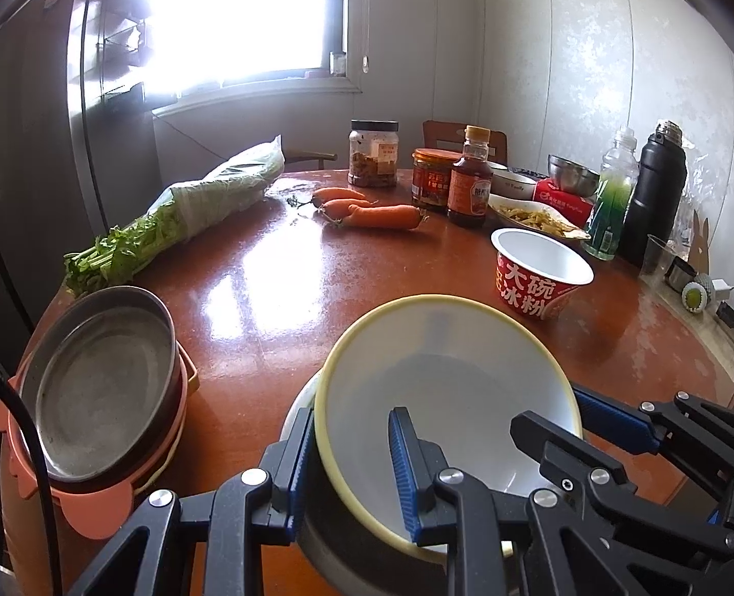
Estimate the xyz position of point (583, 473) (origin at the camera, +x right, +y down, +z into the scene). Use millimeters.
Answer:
(74, 55, 74)

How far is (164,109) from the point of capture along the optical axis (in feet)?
3.14

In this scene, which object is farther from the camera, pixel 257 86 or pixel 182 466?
pixel 257 86

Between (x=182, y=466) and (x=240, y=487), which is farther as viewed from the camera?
(x=182, y=466)

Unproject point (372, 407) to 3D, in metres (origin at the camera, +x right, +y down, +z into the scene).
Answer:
(0.003, 0.047, 0.131)

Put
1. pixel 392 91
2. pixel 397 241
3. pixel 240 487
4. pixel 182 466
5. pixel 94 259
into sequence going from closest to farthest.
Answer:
pixel 240 487 < pixel 182 466 < pixel 94 259 < pixel 397 241 < pixel 392 91

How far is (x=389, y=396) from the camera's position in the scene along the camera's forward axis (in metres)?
0.14

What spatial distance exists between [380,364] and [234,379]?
114mm

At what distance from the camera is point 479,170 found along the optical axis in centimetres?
40.1

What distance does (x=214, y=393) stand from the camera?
0.18m

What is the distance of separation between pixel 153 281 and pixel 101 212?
66.6 centimetres

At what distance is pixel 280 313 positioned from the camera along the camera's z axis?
25.6cm

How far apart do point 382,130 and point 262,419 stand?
0.55 m

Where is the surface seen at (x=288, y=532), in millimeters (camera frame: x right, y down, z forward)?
(-19, 57, 59)

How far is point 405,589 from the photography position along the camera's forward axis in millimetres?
70

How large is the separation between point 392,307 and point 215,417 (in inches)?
5.04

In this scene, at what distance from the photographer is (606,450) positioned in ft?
0.49

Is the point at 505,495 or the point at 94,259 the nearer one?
the point at 505,495

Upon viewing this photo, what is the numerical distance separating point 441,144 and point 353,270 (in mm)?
1149

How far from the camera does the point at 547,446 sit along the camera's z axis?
0.300ft

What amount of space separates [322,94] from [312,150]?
0.27m

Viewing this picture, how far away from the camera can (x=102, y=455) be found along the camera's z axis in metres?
0.11

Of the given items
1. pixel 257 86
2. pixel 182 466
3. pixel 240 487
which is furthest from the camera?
pixel 257 86
